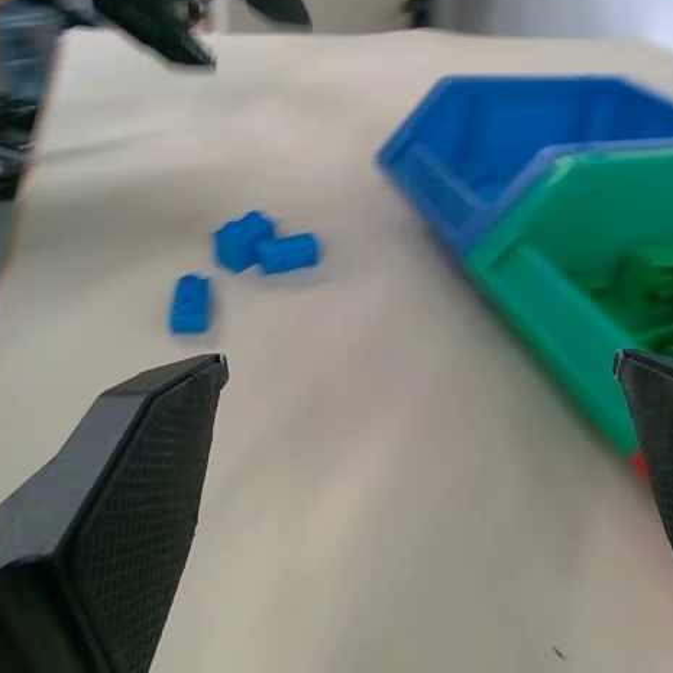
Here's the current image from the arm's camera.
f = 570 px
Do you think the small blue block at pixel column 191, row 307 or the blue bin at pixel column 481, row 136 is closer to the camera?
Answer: The small blue block
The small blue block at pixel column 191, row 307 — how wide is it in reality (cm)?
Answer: 1.7cm
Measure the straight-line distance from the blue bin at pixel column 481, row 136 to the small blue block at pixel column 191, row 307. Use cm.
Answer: 21.0cm
